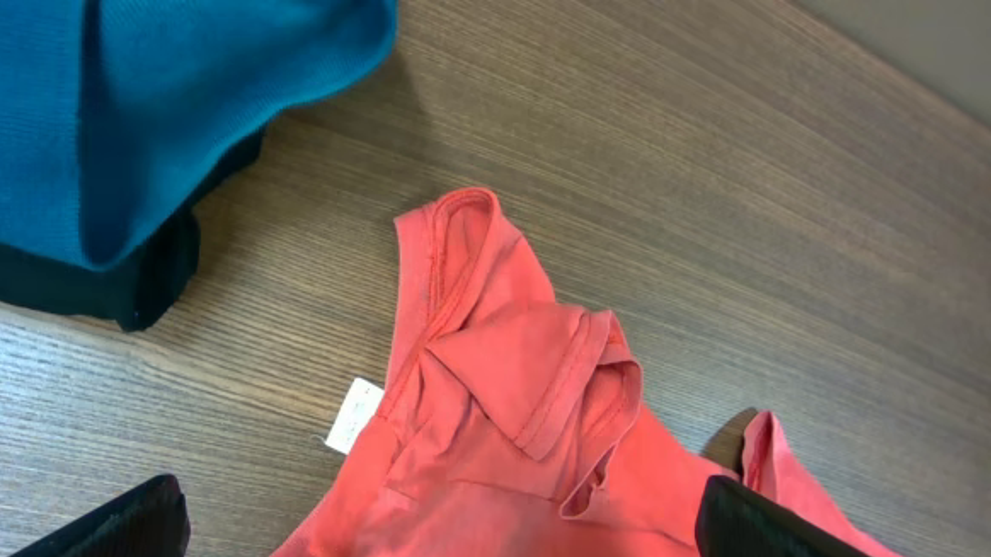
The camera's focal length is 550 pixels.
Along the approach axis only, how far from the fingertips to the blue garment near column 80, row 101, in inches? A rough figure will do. 3 inches
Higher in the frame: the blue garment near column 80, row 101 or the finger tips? The blue garment near column 80, row 101
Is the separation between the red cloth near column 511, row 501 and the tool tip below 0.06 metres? No
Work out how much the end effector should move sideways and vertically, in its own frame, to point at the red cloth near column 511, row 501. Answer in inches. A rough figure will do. Right 1 inch / down 4 inches
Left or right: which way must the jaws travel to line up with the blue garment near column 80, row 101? Left
